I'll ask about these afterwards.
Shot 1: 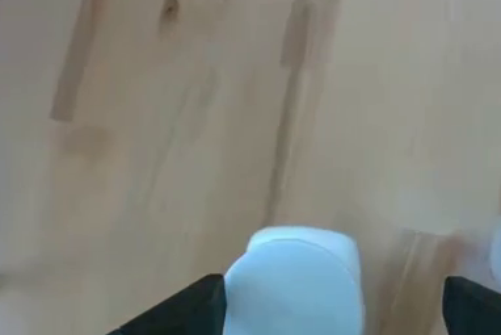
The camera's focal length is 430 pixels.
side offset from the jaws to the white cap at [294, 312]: 0.4 in left
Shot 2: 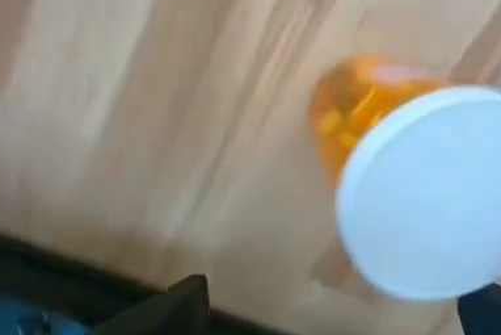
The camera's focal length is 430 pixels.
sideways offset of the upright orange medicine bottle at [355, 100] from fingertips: 0.2 in right
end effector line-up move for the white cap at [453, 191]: 0.7 in right and 1.3 in up
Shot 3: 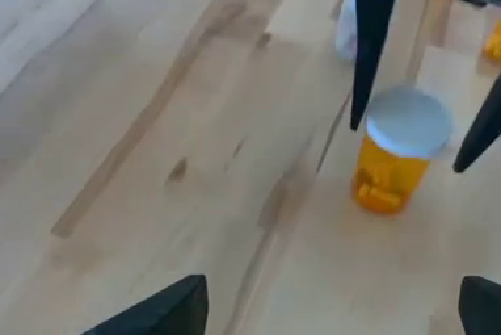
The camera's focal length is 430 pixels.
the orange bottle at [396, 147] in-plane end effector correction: 1.5 in right and 0.7 in up
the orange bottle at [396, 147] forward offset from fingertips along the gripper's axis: 4.5 in
